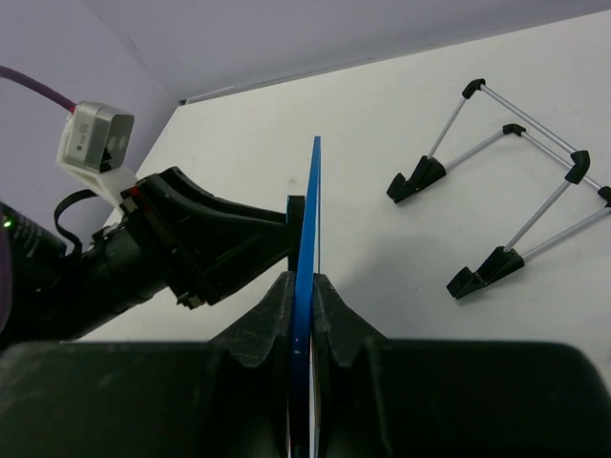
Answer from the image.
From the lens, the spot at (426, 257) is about 41 centimetres away.
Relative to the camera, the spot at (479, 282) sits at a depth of 35 centimetres.
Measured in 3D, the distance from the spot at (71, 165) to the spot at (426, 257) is 34 centimetres.
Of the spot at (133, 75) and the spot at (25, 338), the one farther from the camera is the spot at (133, 75).
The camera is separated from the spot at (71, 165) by 24 centimetres.
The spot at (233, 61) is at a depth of 83 centimetres.
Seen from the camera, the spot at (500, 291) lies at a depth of 35 centimetres.
